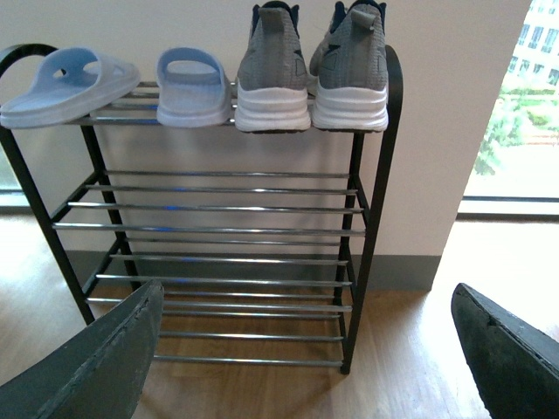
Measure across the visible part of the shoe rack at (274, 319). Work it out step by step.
Real span ≈ 52.7 cm
Opposite edges: (54, 256), (382, 207)
Apparent span = √((382 - 54)² + (256 - 207)²) = 332 px
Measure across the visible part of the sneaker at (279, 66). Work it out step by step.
Real span ≈ 7.4 cm
Opposite edges: (240, 66), (305, 66)
Apparent span = 305 - 240 = 65 px
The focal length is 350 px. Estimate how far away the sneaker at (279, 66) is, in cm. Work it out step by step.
Depth = focal length × real span / apparent span = 350 × 7.4 / 65 = 39.8 cm
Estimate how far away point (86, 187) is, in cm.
60.3
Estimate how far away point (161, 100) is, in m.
0.44
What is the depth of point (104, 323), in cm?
7.6
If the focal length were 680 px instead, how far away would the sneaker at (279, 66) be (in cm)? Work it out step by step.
Depth = focal length × real span / apparent span = 680 × 7.4 / 65 = 77.4 cm
